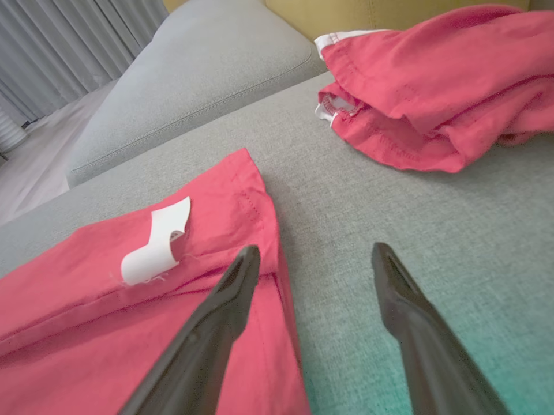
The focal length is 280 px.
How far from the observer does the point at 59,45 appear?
3044 mm

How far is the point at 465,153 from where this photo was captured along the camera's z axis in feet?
0.41

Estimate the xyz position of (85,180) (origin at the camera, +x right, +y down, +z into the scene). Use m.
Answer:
(-0.341, -0.048, 0.552)

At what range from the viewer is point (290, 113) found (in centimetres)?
26.6

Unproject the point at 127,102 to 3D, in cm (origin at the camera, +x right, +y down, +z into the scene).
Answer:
(-29.6, -20.7, 61.6)

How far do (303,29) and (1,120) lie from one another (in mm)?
3131

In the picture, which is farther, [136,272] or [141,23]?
[141,23]

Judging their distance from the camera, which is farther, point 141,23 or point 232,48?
point 141,23

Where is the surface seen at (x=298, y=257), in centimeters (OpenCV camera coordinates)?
(1.1, 2.6, 14.4)

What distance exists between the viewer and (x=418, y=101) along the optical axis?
0.14m

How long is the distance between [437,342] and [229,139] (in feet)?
0.80

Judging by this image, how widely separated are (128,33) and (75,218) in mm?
3529

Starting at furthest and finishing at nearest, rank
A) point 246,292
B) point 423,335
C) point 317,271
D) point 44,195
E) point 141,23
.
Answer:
point 141,23
point 44,195
point 317,271
point 246,292
point 423,335

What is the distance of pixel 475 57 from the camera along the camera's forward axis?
0.14 m

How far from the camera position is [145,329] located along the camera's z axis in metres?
0.14

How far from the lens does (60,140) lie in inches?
88.72

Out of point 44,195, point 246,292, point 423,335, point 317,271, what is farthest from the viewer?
point 44,195

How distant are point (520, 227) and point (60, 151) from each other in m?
2.50

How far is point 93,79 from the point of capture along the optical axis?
3258 mm

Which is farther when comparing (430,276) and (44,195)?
(44,195)

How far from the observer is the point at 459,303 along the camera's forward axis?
0.10 metres

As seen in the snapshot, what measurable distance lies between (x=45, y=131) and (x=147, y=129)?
2.92 m

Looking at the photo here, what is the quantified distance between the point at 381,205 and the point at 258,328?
8.8cm
